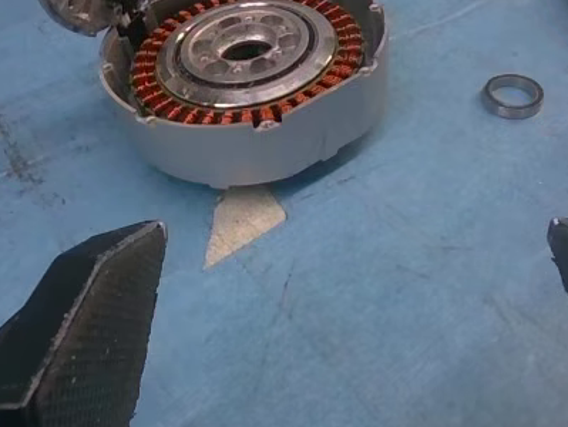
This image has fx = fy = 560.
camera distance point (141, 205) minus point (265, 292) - 2.6 centimeters
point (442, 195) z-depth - 17.2 centimeters
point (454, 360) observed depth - 13.8 centimeters
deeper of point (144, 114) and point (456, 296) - point (144, 114)
